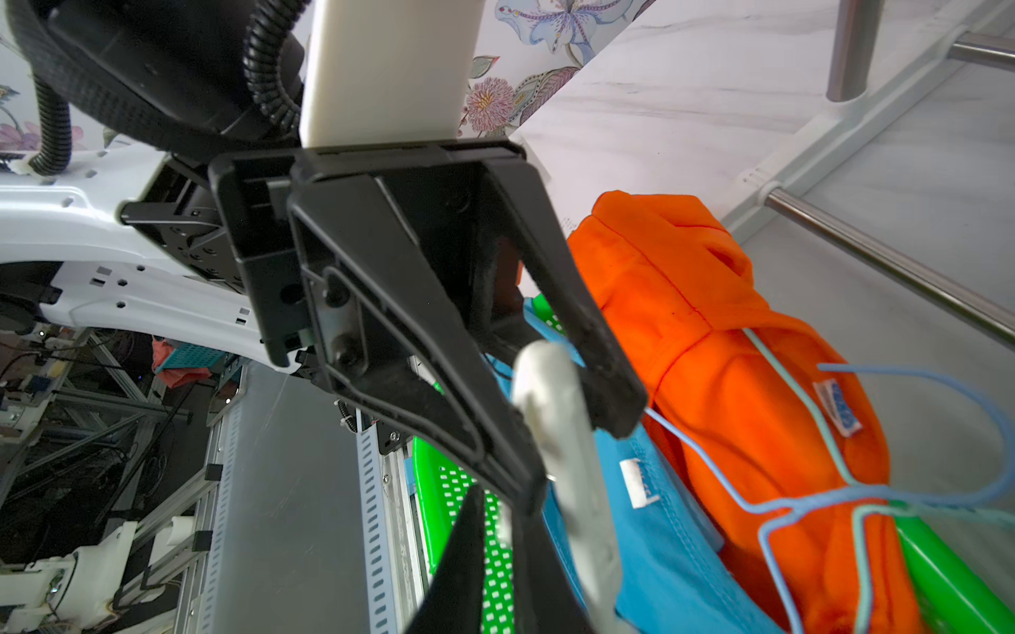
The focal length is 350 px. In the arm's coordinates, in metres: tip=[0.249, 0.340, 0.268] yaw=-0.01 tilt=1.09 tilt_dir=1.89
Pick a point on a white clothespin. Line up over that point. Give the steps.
White clothespin: at (579, 492)
Going straight down, the gripper lands at: (636, 520)
Offset right in the picture ≈ 0.023 m, ignoring height (the point only appears left of the landing spot because of the viewpoint)
Offset up in the picture ≈ 0.003 m
Picture right, in the arm's axes = (cos(yaw), sin(yaw)) = (cos(-0.01), sin(-0.01)) = (1.000, -0.010)
Picture up, in the arm's axes = (-sin(yaw), cos(yaw)) = (0.010, 1.000)
Move = offset right × picture right + offset up × picture up = 0.023 × (1.000, -0.010) + 0.003 × (0.010, 1.000) = (0.023, 0.003) m
New position = tip + move = (0.249, 0.340) + (0.023, 0.003) = (0.272, 0.343) m
Distance to move = √(0.023² + 0.003²) = 0.023 m
Already lined up (within 0.02 m)? 0.023 ≥ 0.02, so no
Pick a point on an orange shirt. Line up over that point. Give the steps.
Orange shirt: at (664, 267)
Going straight down, the gripper lands at: (636, 520)
Offset right in the picture ≈ 0.050 m
Offset up in the picture ≈ 0.136 m
Picture right, in the arm's axes = (cos(yaw), sin(yaw)) = (cos(-0.01), sin(-0.01)) = (1.000, -0.010)
Picture up, in the arm's axes = (-sin(yaw), cos(yaw)) = (0.010, 1.000)
Move = offset right × picture right + offset up × picture up = 0.050 × (1.000, -0.010) + 0.136 × (0.010, 1.000) = (0.051, 0.136) m
New position = tip + move = (0.249, 0.340) + (0.051, 0.136) = (0.300, 0.476) m
Distance to move = √(0.051² + 0.136²) = 0.145 m
Already lined up (within 0.02 m)? 0.145 ≥ 0.02, so no
